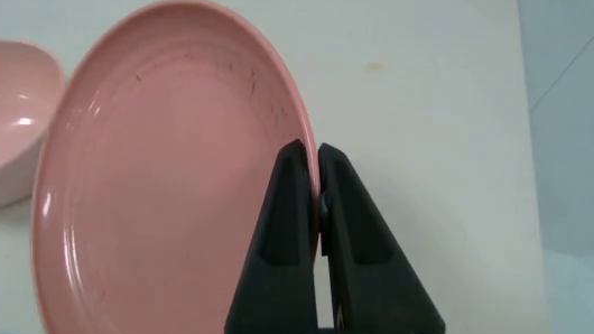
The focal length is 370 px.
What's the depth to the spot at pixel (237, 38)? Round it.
Roughly 14 cm from the viewpoint.

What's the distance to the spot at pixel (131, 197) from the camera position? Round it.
It's 17 cm away.

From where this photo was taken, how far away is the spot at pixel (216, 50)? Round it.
It's 15 cm away.

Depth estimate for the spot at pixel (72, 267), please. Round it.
Looks like 18 cm.

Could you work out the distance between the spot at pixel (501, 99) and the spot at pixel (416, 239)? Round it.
Roughly 18 cm in a straight line.

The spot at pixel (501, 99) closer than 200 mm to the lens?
no

